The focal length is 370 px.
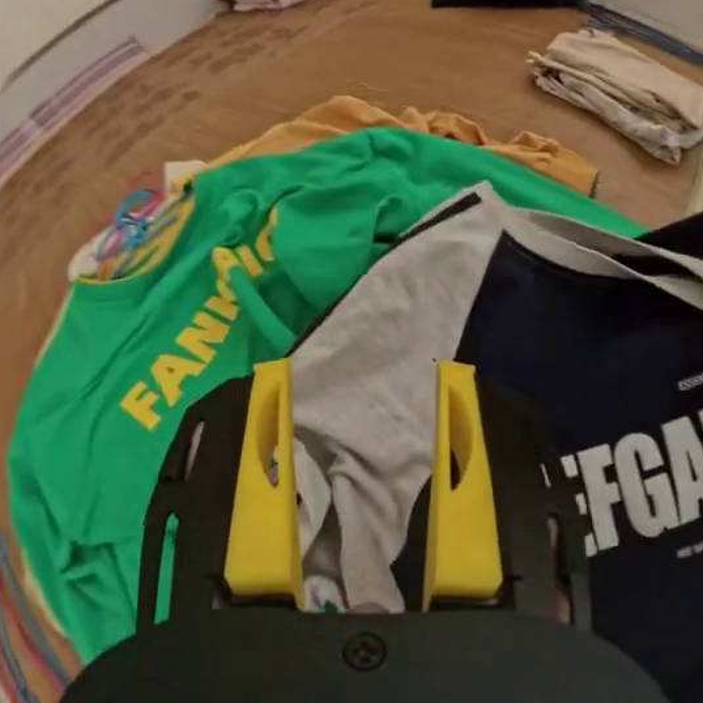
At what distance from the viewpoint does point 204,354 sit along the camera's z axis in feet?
1.222

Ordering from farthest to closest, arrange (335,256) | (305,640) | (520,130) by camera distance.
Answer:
(520,130), (335,256), (305,640)

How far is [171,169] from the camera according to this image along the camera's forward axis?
1.829ft

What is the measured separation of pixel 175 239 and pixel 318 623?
0.449 metres

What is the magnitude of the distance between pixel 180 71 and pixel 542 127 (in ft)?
3.940

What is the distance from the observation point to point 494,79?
1.933 ft

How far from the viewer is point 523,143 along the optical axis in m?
0.434

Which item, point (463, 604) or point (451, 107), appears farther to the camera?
point (451, 107)

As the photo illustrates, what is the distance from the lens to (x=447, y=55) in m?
0.665

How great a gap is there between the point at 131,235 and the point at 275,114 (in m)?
0.399

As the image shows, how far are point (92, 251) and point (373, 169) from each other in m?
0.458

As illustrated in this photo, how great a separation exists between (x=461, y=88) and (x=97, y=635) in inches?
38.58

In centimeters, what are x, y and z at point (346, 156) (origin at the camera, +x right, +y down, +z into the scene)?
(-0.8, -23.0, 40.2)

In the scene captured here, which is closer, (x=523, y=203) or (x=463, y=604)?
(x=463, y=604)

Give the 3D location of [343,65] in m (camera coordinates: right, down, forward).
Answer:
(-0.029, -0.670, 0.720)

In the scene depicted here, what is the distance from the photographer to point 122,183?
70.2 centimetres

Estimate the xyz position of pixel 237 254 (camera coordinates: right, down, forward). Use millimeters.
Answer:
(-128, -109, 394)

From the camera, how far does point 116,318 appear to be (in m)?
0.383

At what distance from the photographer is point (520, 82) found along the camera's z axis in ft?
1.872

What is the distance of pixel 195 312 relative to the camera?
15.53 inches

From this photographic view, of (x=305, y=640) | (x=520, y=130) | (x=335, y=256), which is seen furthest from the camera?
(x=520, y=130)

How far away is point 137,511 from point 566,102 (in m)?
0.885

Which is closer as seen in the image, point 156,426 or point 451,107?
point 156,426
